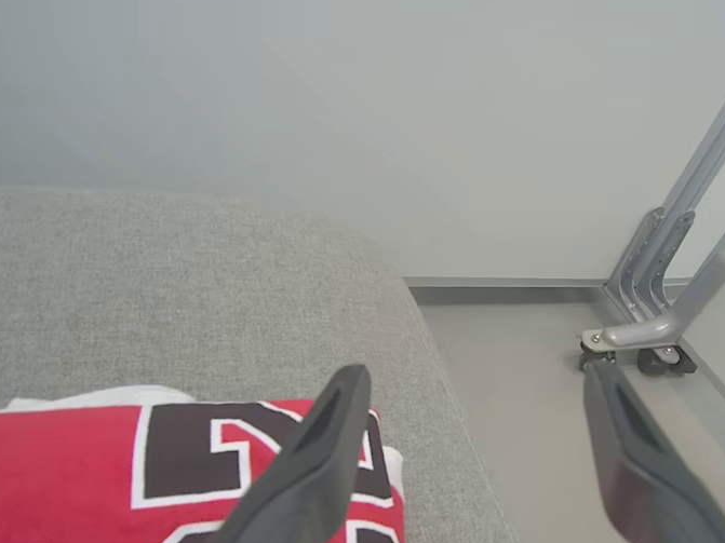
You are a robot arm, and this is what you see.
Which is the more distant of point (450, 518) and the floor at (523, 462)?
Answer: The floor at (523, 462) is the farther one.
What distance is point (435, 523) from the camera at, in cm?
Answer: 20.0 cm or so.
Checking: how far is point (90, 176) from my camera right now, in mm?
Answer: Around 629 mm.
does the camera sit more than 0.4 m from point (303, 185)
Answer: yep
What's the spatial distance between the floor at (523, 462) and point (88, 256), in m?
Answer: It's about 0.533 m.
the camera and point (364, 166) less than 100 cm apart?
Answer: yep
